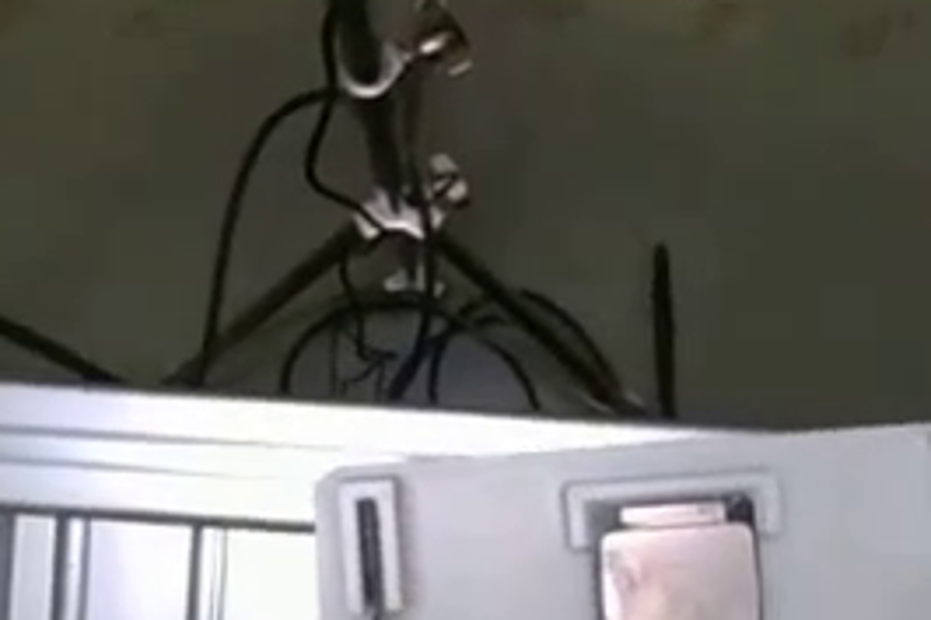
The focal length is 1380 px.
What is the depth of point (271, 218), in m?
1.255
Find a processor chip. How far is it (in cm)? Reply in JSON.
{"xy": [680, 565], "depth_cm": 37.3}
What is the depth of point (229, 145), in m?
1.260
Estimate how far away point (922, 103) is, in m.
1.262
